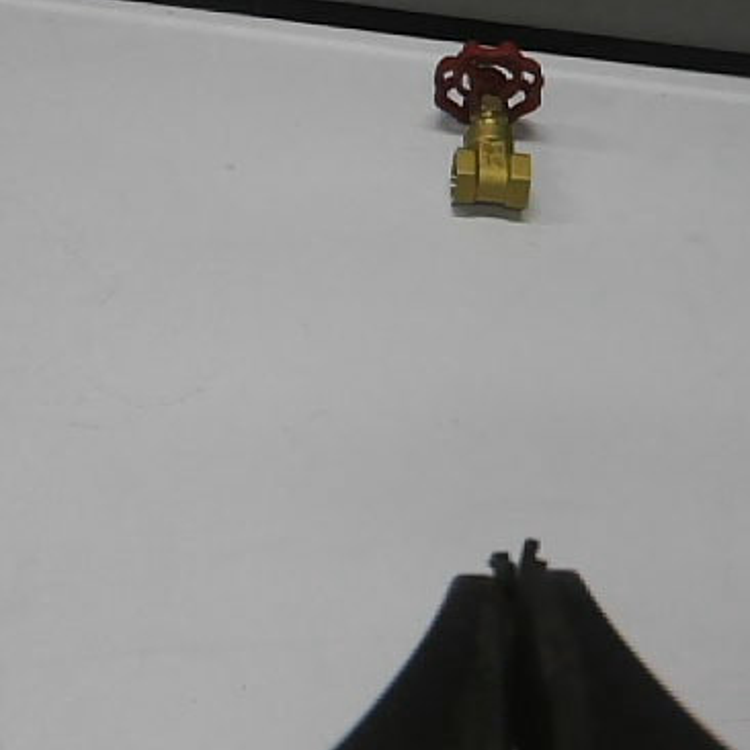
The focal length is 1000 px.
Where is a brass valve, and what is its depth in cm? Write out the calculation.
Location: (488, 85)
Opposite edges: (489, 48), (489, 201)
Size in the image = 201 − 48 = 153 px
Physical size ≈ 7.2 cm
Distance = focal length × physical size / size in the image = 1000 × 7.2 / 153 = 47.1 cm
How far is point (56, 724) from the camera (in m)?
0.295
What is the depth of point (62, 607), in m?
0.317
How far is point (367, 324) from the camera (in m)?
0.409
